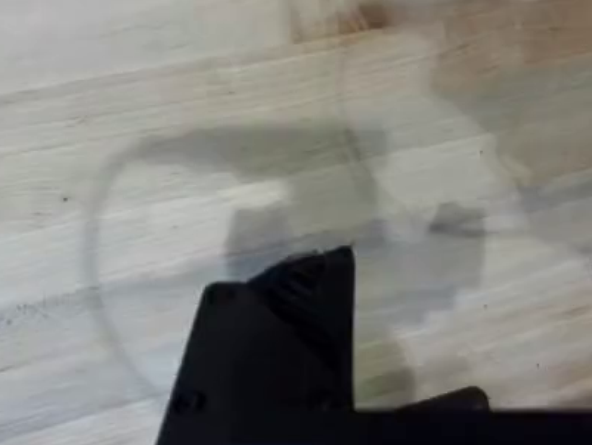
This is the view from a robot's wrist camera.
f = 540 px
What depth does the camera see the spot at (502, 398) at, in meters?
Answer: 0.42
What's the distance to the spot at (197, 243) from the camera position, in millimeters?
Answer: 397
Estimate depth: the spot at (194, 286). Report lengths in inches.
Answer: 16
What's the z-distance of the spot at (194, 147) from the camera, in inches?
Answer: 15
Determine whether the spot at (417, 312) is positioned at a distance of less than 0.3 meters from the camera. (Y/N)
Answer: N
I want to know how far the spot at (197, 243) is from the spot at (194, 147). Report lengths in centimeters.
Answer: 7
